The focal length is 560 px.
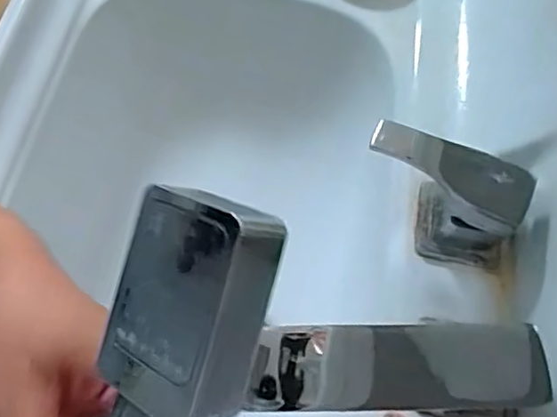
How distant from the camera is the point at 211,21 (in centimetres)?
55.3

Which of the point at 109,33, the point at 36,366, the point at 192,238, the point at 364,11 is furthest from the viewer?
the point at 109,33

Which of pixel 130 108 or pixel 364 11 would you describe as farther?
pixel 130 108

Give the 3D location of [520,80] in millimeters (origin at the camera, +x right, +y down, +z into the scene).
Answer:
(240, -130, 567)

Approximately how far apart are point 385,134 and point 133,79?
0.34 m

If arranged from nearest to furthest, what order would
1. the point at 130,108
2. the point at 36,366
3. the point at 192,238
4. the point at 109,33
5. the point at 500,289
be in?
the point at 192,238
the point at 36,366
the point at 500,289
the point at 109,33
the point at 130,108

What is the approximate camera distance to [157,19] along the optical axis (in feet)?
1.83

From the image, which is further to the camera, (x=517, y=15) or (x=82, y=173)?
(x=82, y=173)

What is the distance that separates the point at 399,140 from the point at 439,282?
0.421 ft

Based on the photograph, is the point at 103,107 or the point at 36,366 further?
the point at 103,107

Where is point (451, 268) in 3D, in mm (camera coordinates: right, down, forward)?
(129, 43, 445)

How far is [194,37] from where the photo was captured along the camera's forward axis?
57.0 centimetres

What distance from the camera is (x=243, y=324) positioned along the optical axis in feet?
0.56

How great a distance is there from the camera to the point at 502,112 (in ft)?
1.92

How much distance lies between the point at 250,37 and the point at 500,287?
0.33m

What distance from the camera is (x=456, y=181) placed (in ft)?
1.22

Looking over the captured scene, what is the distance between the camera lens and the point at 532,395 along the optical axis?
325 millimetres

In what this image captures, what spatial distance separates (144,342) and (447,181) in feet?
0.84

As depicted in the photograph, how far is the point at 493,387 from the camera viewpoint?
0.33 meters

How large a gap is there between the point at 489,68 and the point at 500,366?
348mm

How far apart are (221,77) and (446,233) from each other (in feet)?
0.97

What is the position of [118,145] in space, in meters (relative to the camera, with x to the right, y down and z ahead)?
(-0.190, -0.076, 0.648)

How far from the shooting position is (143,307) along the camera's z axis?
0.576ft
